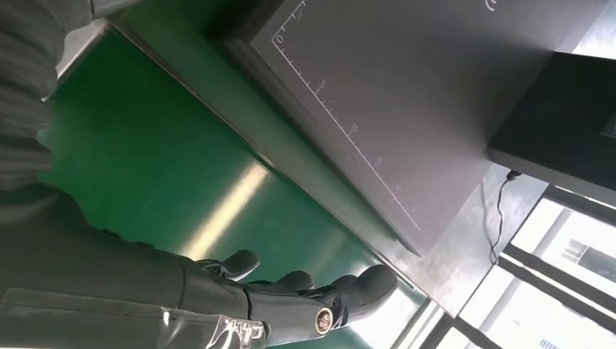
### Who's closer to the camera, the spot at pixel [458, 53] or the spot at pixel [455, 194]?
the spot at pixel [458, 53]

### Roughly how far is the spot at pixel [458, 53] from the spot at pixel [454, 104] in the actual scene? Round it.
5 cm

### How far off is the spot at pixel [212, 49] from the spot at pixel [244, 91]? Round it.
3 cm

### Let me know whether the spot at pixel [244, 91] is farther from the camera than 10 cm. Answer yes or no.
yes

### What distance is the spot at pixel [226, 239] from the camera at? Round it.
30 cm

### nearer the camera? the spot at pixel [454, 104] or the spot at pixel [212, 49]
the spot at pixel [212, 49]

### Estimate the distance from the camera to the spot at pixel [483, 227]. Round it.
63 cm

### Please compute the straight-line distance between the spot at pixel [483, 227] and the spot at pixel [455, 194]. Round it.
25 cm

